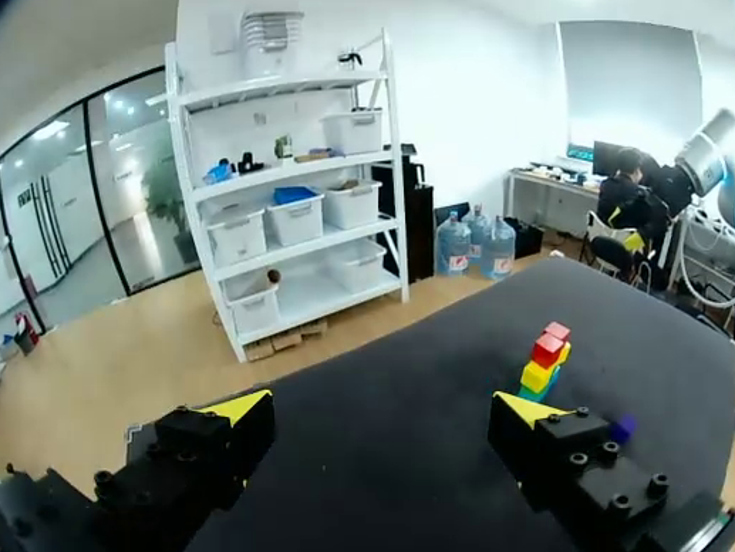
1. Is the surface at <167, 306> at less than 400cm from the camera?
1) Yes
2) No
1
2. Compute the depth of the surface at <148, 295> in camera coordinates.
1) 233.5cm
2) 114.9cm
1
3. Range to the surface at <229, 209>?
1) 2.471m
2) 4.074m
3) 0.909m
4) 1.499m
4
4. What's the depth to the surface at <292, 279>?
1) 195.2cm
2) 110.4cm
1
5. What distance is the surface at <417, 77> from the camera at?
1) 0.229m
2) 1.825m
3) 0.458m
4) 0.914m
2
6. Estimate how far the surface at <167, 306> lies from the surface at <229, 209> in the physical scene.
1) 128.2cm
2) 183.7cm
1
